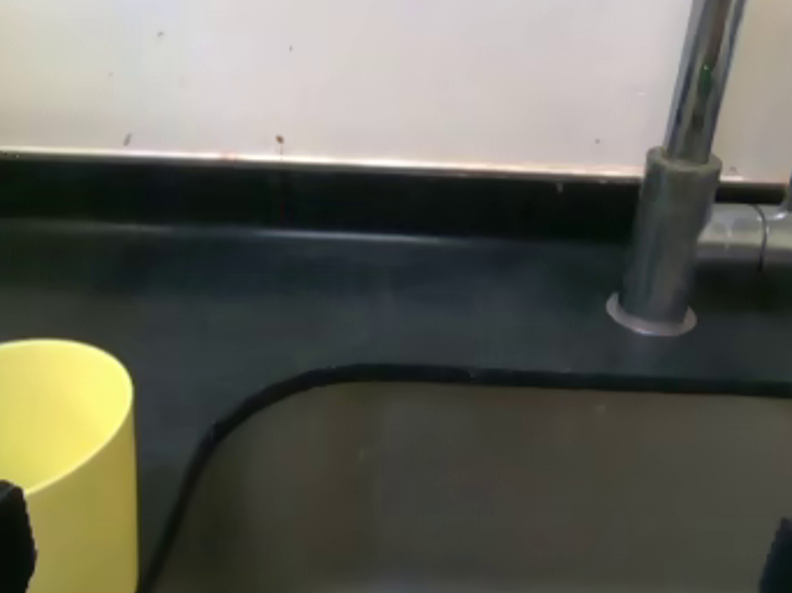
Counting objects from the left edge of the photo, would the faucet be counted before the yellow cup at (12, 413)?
no

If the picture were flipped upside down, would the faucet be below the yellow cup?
yes

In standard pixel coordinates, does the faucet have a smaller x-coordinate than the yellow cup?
no

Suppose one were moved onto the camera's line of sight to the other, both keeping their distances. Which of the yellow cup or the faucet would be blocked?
the faucet

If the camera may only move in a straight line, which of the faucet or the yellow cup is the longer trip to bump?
the faucet

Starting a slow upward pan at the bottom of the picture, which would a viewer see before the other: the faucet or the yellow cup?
the yellow cup

